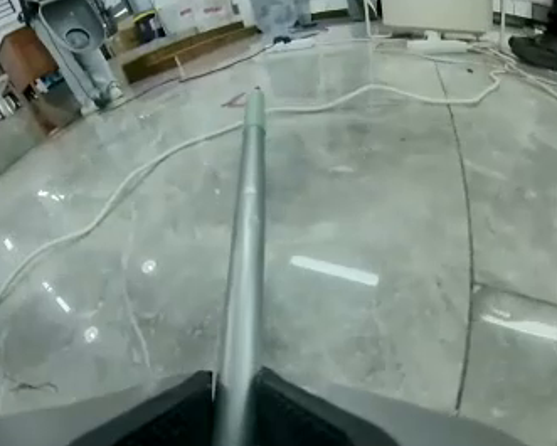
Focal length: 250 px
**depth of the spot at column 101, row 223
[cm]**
29.9 cm or so.

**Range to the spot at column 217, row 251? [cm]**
22.3 cm.

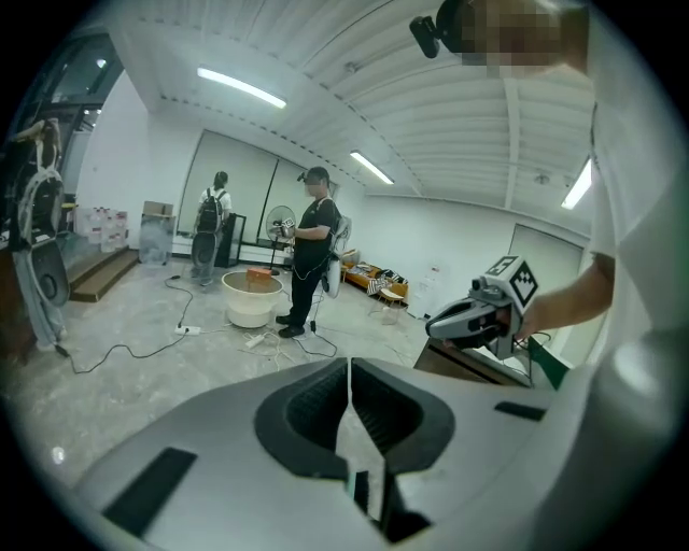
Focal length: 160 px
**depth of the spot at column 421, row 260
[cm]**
372.0 cm or so.

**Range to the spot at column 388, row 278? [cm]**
389.0 cm.

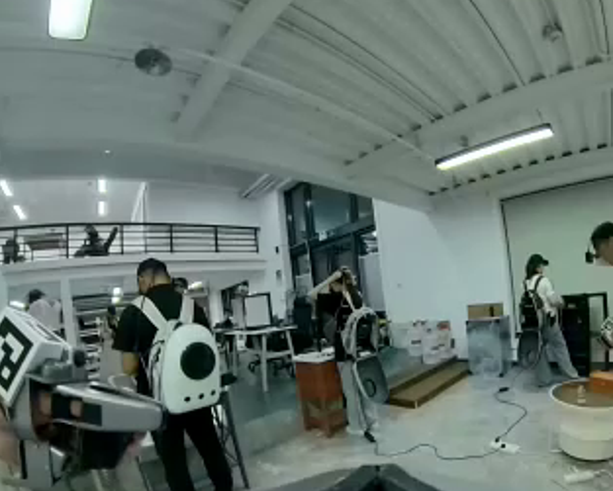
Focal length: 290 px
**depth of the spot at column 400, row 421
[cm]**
250.2 cm or so.

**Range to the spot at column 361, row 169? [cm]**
367.7 cm.

